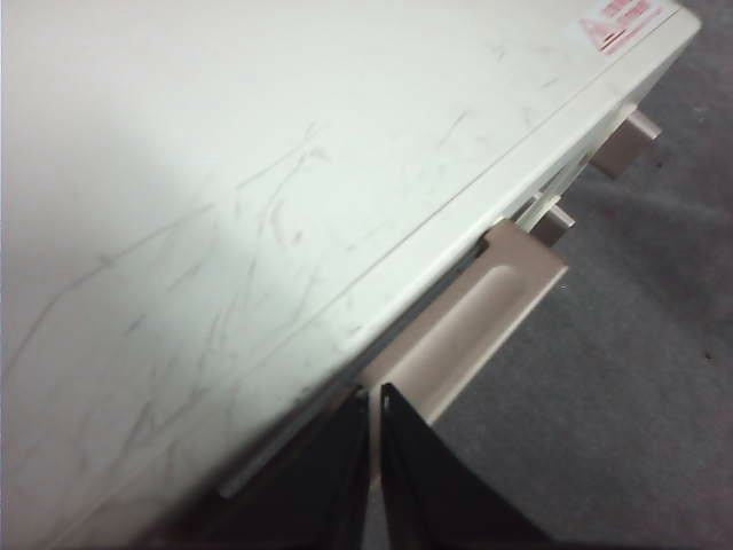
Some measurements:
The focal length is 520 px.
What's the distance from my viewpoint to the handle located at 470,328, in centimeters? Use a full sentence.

Relative to the camera, the handle located at 470,328 sits at a depth of 15 centimeters.

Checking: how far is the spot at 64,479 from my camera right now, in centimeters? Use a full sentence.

Looking through the camera, the spot at 64,479 is about 11 centimeters away.

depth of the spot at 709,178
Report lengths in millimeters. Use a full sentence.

The spot at 709,178 sits 480 millimeters from the camera.

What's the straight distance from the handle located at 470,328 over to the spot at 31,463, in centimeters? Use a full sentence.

The real-world distance between the handle located at 470,328 and the spot at 31,463 is approximately 11 centimeters.

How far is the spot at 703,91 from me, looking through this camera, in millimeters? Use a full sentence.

The depth of the spot at 703,91 is 539 millimeters.

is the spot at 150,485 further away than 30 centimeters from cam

No

